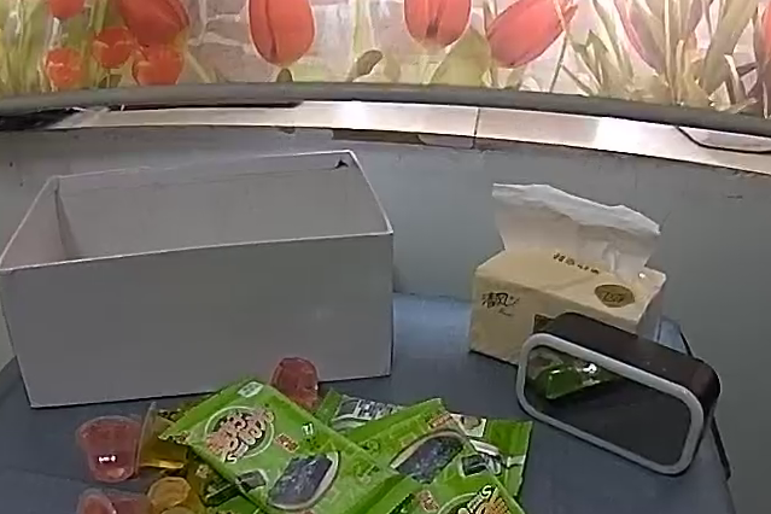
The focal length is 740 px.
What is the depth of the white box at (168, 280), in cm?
53.1
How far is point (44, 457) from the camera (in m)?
0.498
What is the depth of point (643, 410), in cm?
46.5
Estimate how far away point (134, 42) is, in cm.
66.0
